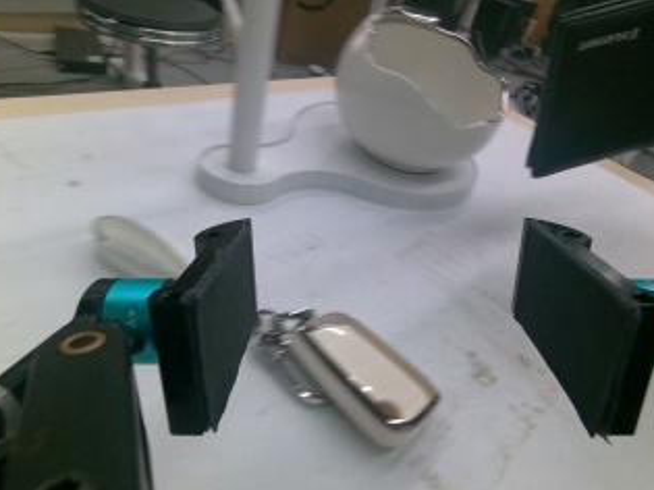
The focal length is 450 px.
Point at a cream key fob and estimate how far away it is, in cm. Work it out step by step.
Position in the image: (370, 380)
Endpoints: (267, 312), (420, 427)
Size in pixels = sqrt((420 - 267)**2 + (427 - 312)**2) = 191 px
True size ~ 8.5 cm
Distance = focal length * true size / size in pixels = 450 * 8.5 / 191 = 20.0 cm
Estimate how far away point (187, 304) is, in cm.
7.5
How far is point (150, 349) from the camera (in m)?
0.081
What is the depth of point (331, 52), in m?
2.612
